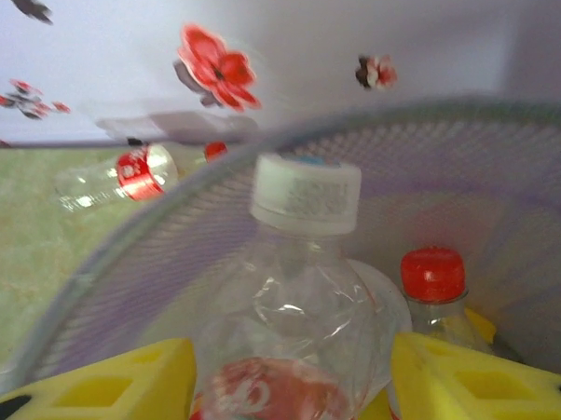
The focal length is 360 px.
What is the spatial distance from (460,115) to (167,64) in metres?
0.339

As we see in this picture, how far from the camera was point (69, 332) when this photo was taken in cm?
12.1

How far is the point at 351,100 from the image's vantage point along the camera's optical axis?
1.215 feet

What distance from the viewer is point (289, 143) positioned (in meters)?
0.113

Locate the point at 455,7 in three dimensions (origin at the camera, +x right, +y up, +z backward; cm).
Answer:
(12.5, 14.5, -25.6)

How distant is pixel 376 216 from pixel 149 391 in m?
0.115

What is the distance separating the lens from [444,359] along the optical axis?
72mm

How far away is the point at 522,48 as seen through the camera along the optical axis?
277 millimetres

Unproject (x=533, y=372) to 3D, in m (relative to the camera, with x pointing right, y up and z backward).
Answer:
(0.047, -0.031, -0.067)

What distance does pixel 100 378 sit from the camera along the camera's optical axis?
0.235ft

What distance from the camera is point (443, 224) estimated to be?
0.517 feet

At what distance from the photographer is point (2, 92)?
47.7 cm

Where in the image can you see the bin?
(507, 192)

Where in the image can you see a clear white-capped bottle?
[292, 303]

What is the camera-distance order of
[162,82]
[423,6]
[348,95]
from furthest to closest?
[162,82] → [348,95] → [423,6]

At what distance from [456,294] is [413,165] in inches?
3.42

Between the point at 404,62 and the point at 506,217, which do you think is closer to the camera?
the point at 506,217

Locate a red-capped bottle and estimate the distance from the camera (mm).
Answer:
[432, 276], 173 mm

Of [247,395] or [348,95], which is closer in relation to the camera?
[247,395]

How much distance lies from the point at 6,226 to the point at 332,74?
0.533m
